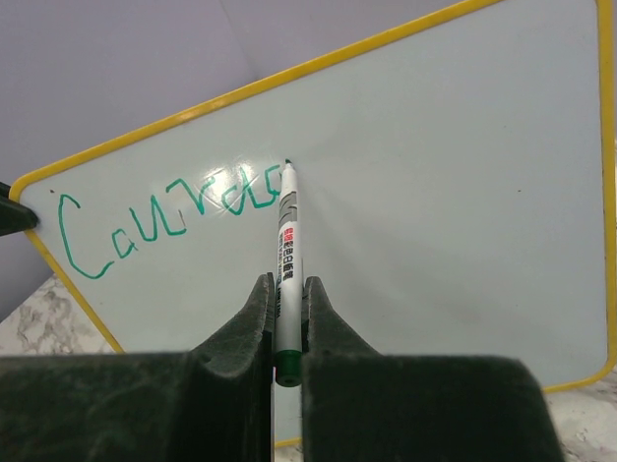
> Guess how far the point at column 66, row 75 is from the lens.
About 0.583 metres.
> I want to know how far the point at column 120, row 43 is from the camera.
About 0.622 metres.
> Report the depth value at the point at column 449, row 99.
About 0.198 metres.
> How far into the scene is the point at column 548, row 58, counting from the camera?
About 0.187 metres.
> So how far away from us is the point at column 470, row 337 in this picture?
About 0.272 metres.
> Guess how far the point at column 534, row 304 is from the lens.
About 0.257 metres.
